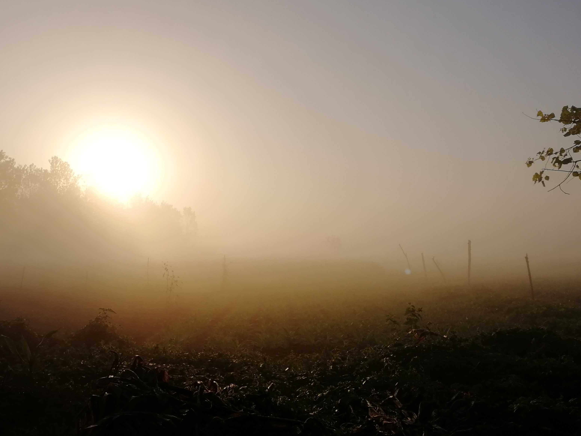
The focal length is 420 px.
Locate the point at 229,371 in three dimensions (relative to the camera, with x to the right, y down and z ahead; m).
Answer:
(-1.49, 3.72, 10.11)

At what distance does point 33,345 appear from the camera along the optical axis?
12.0 meters

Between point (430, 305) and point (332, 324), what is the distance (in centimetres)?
909

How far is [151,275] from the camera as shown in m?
45.4

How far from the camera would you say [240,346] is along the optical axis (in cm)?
1410

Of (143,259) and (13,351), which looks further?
(143,259)

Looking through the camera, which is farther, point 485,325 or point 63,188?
point 63,188

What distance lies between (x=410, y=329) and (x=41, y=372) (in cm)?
1050

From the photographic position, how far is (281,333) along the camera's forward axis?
1616cm

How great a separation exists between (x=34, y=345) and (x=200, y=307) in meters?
11.9

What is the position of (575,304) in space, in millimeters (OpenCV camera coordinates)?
(13761, 4227, 21557)

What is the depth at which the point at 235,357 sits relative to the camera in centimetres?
1153

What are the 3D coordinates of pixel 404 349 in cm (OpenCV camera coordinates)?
(253, 294, 963)

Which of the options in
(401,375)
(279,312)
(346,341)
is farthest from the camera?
(279,312)

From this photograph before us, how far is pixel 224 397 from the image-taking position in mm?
6407

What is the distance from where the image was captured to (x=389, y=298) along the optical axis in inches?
1072

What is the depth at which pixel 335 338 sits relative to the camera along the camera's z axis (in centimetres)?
1495

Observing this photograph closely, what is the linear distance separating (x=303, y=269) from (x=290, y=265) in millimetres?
8373

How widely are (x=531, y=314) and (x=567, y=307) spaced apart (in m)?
2.22

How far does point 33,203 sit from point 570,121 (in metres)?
57.7

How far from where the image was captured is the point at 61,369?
30.5ft

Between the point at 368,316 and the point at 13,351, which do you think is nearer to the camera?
the point at 13,351

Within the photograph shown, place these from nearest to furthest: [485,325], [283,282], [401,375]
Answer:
[401,375] < [485,325] < [283,282]
